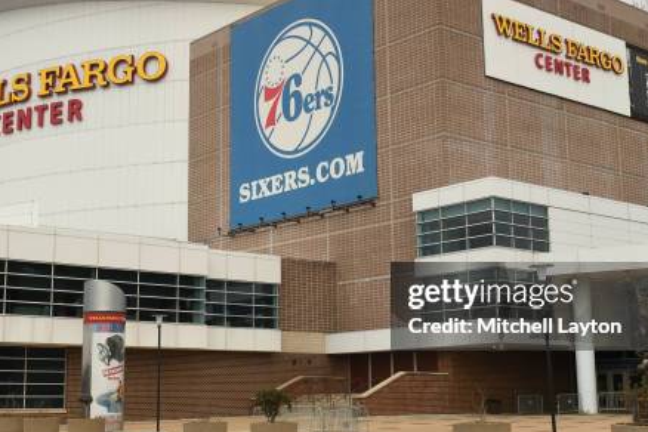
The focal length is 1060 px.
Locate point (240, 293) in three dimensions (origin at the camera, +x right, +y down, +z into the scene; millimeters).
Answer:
(-4550, 4225, 57580)

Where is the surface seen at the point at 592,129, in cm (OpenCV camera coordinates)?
(1576, -508, 6234)

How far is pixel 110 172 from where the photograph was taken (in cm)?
7552

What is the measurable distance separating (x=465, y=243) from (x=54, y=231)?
19753 mm

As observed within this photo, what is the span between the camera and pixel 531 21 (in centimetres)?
5969

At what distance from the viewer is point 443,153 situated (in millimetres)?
54124

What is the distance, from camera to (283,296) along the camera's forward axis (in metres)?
58.8

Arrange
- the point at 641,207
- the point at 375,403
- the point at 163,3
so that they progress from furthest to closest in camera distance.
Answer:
the point at 163,3
the point at 641,207
the point at 375,403

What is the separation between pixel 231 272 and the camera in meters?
57.3

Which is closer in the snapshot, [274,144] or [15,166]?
[274,144]

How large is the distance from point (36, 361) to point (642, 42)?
138ft

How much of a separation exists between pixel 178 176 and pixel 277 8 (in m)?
14.3

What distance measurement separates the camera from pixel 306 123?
61.1 m

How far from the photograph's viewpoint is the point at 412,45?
186 ft

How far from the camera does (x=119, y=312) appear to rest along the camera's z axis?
118 ft

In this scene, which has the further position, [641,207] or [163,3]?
[163,3]

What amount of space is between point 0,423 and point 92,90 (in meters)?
43.9

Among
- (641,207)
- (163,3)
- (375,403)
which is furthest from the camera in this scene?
(163,3)

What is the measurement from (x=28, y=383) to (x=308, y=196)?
19.4 m

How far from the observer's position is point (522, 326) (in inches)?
1971

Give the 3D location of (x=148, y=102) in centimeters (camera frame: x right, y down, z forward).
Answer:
(-1236, -798, 7438)

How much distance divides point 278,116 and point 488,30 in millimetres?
13549
